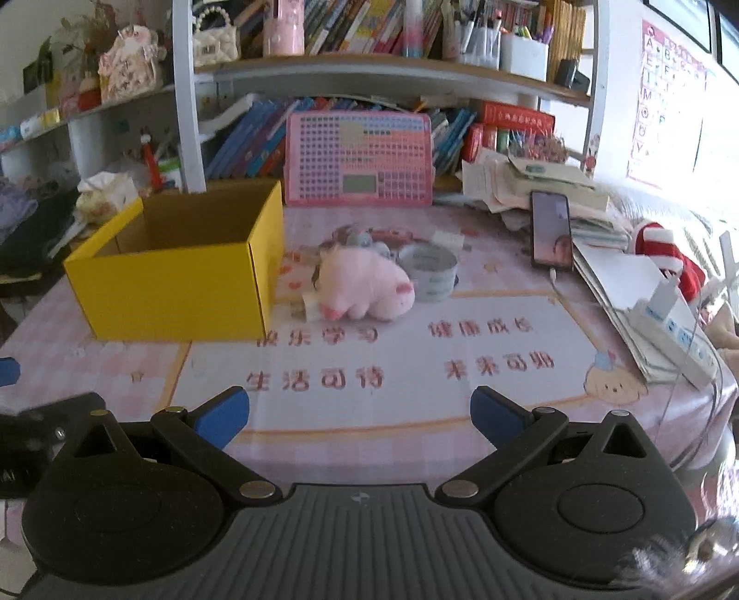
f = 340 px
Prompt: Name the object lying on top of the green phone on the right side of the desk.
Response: The phone is not green; it looks dark, and nothing is lying on it.

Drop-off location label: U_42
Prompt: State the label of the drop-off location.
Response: The drop-off location label is U_42.

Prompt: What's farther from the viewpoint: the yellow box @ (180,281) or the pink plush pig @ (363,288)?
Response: The pink plush pig

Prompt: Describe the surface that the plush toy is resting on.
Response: It is resting on a desk covered with a pink and white mat printed with Chinese characters.

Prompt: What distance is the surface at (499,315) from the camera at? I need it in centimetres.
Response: 42.1 centimetres

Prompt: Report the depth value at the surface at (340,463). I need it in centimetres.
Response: 25.9 centimetres

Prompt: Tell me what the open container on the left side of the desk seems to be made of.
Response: It seems to be made of cardboard.

